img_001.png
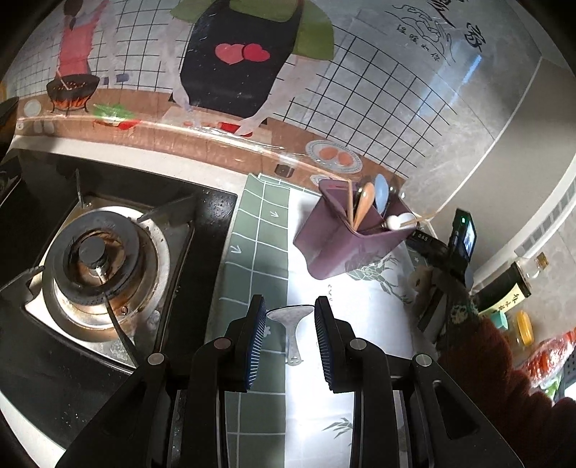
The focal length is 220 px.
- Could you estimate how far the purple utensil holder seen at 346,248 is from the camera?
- approximately 25.7 cm
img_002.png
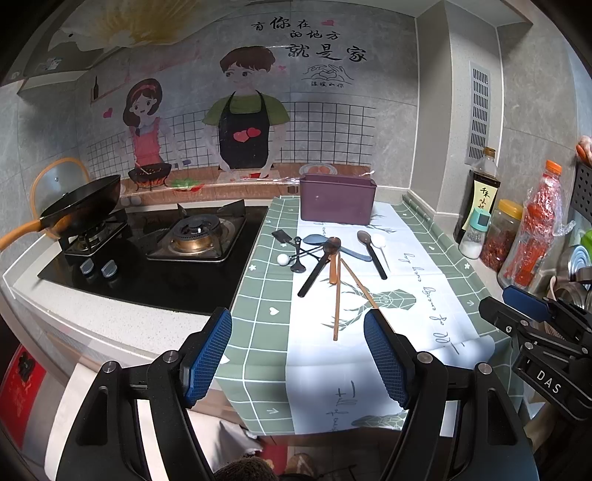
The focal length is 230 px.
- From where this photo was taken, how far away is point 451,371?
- approximately 6.3 cm
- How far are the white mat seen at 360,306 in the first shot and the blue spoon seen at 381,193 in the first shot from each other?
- approximately 17.4 cm
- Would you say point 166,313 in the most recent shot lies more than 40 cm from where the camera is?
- no
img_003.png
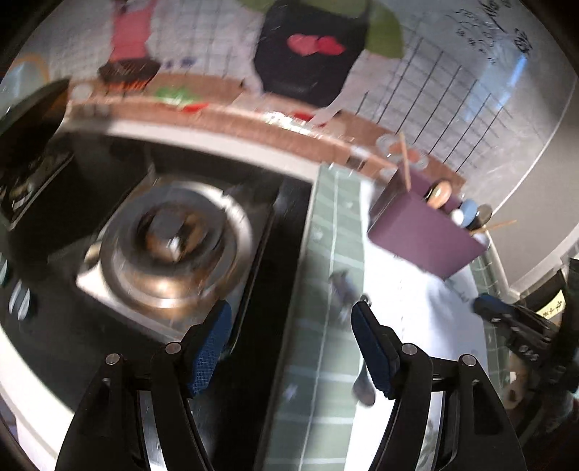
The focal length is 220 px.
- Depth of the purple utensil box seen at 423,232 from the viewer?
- approximately 26.3 cm
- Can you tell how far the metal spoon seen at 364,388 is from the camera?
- approximately 18.8 cm
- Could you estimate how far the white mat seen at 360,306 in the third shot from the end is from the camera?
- approximately 30.6 cm
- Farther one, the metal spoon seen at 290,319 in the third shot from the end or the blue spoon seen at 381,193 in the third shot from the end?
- the blue spoon
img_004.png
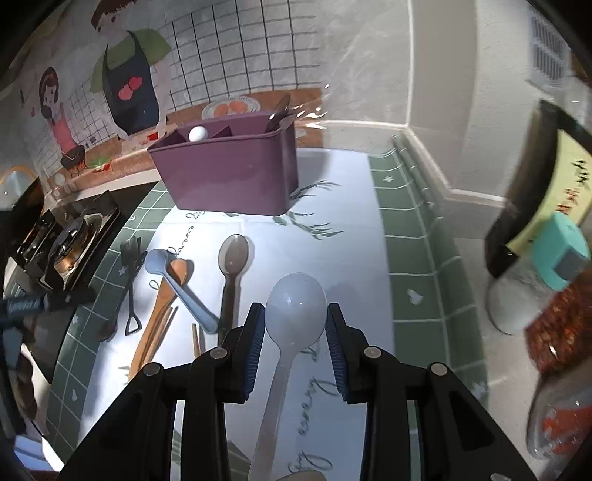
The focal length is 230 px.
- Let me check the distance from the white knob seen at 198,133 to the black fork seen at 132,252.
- approximately 18.5 cm
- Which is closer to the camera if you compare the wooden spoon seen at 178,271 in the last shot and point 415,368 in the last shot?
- point 415,368 in the last shot
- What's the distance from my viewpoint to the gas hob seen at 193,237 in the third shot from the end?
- approximately 44.4 cm
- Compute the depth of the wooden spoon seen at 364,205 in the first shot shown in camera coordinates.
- approximately 29.3 cm
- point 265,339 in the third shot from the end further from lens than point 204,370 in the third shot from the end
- yes
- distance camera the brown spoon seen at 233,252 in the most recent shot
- approximately 23.9 cm
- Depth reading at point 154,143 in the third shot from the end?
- approximately 62.2 cm
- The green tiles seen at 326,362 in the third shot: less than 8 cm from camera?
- no
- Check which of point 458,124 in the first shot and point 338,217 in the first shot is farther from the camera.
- point 458,124 in the first shot
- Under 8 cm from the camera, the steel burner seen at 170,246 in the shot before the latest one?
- no
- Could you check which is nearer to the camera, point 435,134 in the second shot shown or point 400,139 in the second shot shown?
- point 435,134 in the second shot shown
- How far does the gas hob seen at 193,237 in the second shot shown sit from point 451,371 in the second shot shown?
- approximately 47.8 cm
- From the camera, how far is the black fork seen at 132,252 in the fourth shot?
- approximately 25.9 cm
